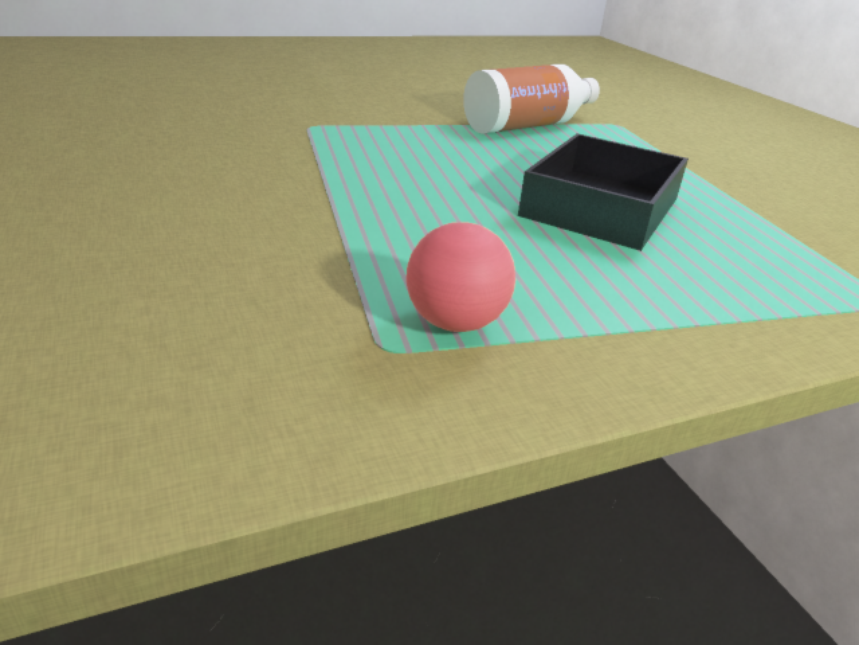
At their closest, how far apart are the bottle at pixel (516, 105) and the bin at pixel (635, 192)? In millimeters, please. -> 106 mm
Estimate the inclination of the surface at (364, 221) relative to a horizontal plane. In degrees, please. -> 0°
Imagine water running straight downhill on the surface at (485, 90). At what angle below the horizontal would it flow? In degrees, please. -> 90°
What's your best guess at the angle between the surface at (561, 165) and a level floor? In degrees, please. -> 90°
